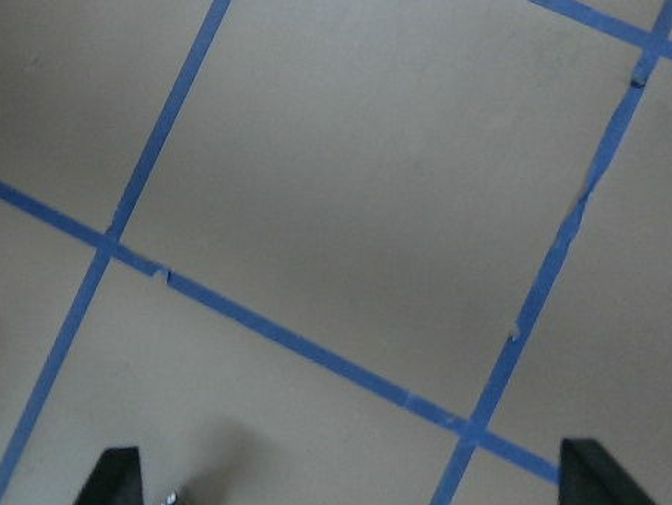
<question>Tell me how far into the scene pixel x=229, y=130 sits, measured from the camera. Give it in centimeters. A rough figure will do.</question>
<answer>41 cm</answer>
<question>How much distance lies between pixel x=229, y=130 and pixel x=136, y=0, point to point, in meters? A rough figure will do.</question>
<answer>0.10 m</answer>
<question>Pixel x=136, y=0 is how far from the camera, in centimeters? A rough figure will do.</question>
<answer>41 cm</answer>
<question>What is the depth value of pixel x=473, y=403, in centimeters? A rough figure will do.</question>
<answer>40 cm</answer>
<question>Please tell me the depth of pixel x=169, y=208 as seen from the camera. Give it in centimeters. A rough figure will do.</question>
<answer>41 cm</answer>
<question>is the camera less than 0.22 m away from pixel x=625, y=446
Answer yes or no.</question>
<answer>No</answer>
